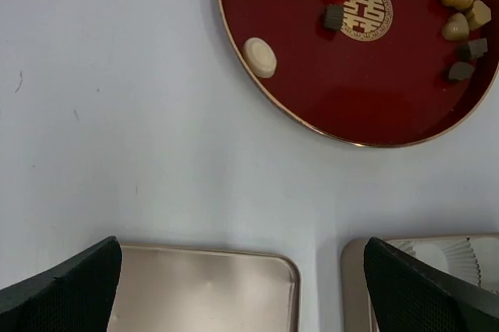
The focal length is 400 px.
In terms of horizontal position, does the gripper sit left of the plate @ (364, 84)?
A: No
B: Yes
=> B
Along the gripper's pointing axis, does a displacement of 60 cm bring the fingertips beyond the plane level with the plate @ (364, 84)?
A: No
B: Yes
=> B
